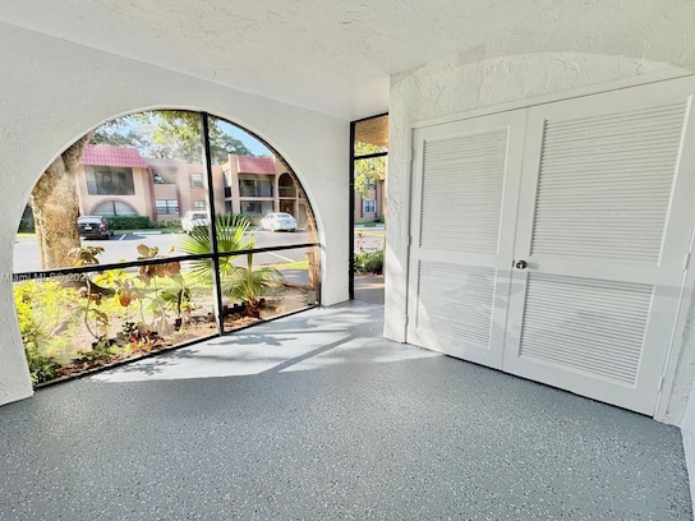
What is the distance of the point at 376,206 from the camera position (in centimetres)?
690

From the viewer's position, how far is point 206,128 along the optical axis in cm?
331

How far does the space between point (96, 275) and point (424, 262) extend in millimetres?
2902

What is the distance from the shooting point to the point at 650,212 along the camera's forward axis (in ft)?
6.98

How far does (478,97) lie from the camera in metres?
2.68

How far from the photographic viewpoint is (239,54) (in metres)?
2.65

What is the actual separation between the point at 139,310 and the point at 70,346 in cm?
59

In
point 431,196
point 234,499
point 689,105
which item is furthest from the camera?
point 431,196

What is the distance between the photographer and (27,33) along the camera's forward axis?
2.19 m

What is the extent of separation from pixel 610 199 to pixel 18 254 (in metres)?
4.04

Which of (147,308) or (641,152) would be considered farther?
(147,308)

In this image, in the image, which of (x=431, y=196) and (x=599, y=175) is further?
(x=431, y=196)

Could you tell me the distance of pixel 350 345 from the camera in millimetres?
3417

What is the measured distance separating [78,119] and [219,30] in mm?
1205

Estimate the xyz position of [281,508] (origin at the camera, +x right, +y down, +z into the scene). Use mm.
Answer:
(-309, 1162, 1491)

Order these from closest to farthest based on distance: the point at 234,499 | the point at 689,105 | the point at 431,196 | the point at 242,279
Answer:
the point at 234,499
the point at 689,105
the point at 431,196
the point at 242,279

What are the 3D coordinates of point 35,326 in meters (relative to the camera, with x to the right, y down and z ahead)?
(-2.47, 0.52, 2.54)

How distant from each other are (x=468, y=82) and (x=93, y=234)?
10.8 ft

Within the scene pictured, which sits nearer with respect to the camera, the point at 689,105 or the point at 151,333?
the point at 689,105

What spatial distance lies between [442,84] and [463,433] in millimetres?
2622

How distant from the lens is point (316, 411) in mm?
2266

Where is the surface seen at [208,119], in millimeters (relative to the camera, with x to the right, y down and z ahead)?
(-1373, -1380, 3341)

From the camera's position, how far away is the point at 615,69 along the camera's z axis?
218cm
